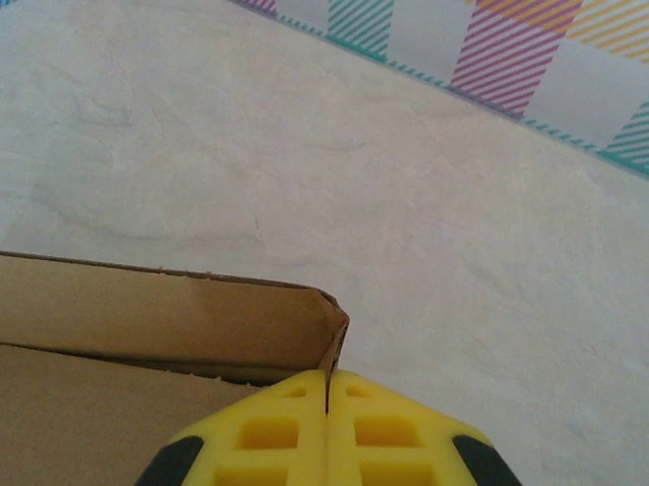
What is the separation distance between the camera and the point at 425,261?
32.6cm

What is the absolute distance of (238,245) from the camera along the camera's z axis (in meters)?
0.34

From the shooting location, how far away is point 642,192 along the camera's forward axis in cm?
36.1

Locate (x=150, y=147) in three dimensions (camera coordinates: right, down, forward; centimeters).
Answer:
(-16.9, -9.7, 39.6)

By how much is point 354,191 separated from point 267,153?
9.6cm

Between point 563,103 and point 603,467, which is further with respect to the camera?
point 563,103

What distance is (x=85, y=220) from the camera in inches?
13.75

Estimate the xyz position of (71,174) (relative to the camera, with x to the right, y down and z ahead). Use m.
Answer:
(-0.237, -0.067, 0.378)

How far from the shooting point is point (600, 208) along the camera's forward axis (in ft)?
1.16

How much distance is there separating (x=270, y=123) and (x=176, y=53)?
17.4 cm

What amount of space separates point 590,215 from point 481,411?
0.21m

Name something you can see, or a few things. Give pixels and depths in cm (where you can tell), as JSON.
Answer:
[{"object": "pale tabletop", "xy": [405, 152], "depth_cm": 38.9}, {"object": "long side wall", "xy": [152, 315]}]

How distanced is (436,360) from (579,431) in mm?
99

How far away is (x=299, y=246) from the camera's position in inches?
13.15

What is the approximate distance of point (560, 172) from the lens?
14.76 inches

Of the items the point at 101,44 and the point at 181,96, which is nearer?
the point at 181,96

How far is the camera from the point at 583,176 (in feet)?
1.22

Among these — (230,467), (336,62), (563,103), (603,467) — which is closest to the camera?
(230,467)
